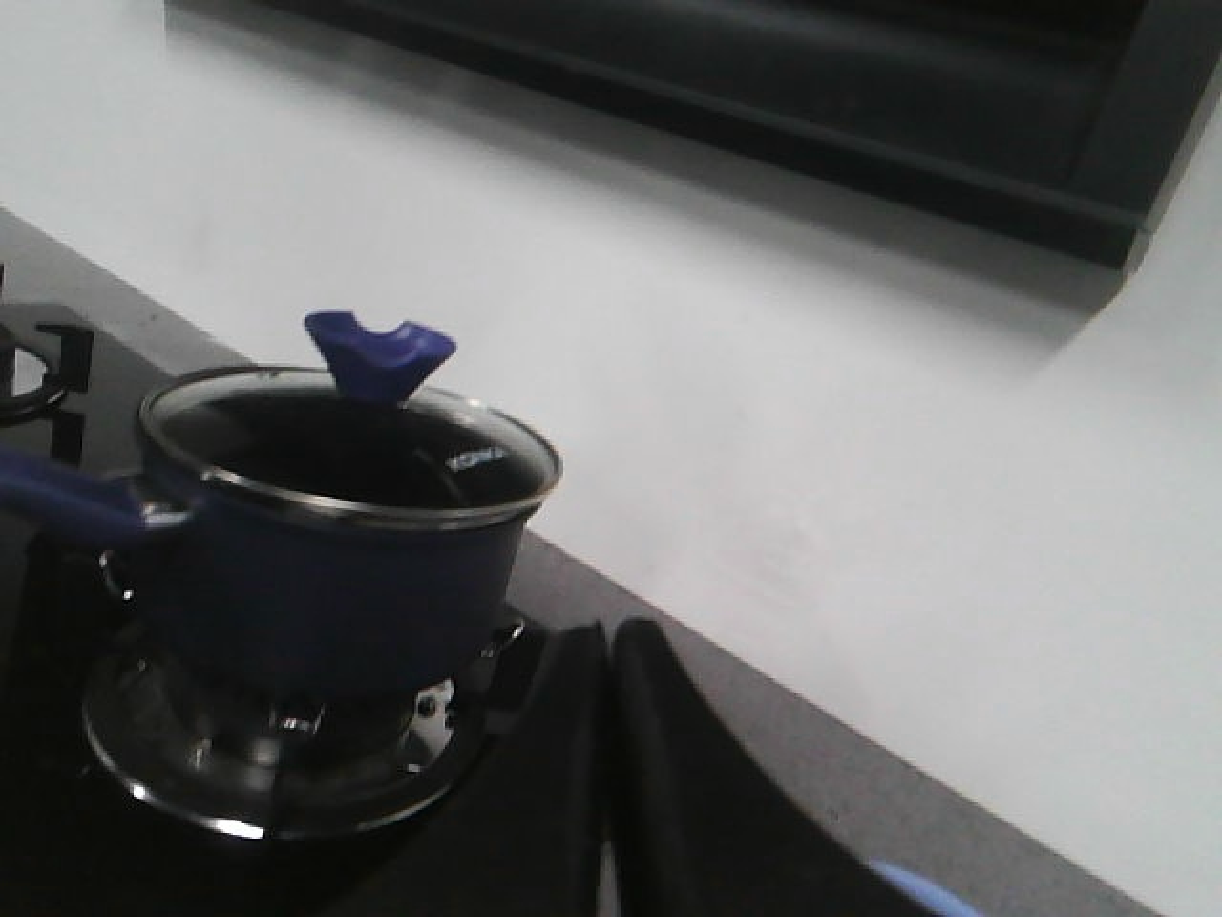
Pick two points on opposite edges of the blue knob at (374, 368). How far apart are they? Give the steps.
Actual size ≈ 3.1 cm
Opposite edges: (369, 403), (380, 331)
Size in the image = √((380 − 369)² + (403 − 331)²) = 73 px
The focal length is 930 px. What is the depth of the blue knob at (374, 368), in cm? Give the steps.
Depth = focal length × actual size / size in the image = 930 × 3.1 / 73 = 39.5 cm
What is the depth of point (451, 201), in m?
0.702
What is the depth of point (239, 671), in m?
0.354
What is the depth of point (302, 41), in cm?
77.0
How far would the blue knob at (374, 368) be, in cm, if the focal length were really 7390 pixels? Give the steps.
Depth = focal length × actual size / size in the image = 7390 × 3.1 / 73 = 313.8 cm
